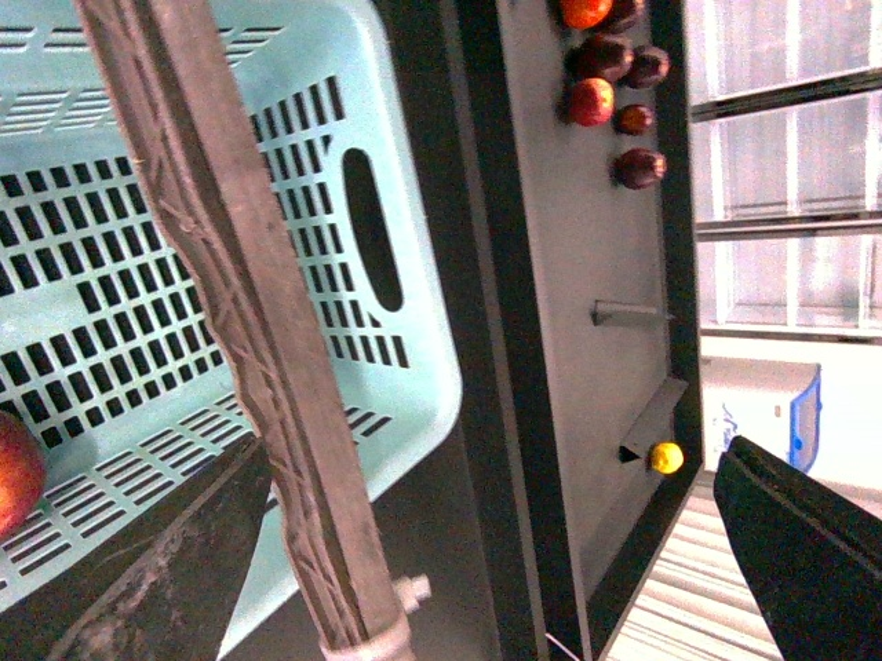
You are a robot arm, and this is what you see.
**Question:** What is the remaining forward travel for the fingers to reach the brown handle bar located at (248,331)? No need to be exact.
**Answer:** 2 inches

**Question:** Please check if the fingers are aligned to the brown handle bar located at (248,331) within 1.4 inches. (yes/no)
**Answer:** no

